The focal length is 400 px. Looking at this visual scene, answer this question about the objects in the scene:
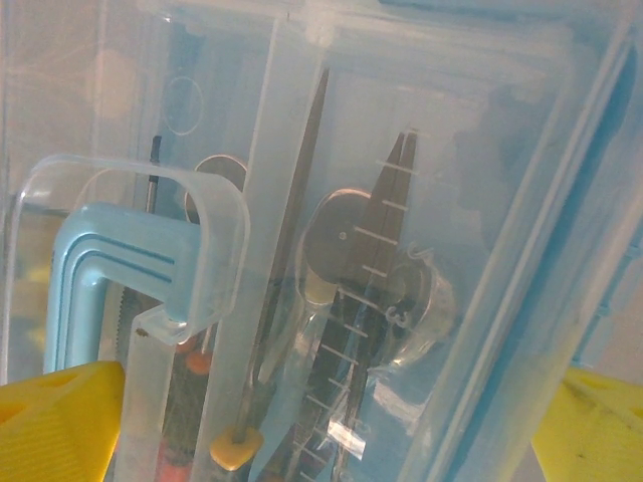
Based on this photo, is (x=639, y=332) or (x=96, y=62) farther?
(x=96, y=62)

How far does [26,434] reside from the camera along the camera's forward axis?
0.211 feet

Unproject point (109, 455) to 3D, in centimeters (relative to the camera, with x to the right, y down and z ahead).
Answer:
(-4.8, 4.8, 8.8)

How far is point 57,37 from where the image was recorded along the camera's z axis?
0.928 ft

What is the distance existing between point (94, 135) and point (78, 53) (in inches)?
2.25

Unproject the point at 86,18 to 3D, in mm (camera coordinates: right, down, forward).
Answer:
(-158, -151, 265)

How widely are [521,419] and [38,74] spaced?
0.38m

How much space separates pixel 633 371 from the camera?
5.74 inches

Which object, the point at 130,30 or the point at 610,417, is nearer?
the point at 610,417

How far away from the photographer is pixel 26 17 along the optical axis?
0.30 m

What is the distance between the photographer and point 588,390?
0.246 ft

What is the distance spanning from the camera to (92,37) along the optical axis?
265 mm

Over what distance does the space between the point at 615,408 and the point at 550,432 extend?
19mm

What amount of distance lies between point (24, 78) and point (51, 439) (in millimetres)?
346

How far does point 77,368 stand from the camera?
86mm

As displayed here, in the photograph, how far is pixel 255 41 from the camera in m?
0.20

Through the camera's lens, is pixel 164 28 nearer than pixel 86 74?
Yes

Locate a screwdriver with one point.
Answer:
(236,446)

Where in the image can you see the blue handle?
(101, 261)
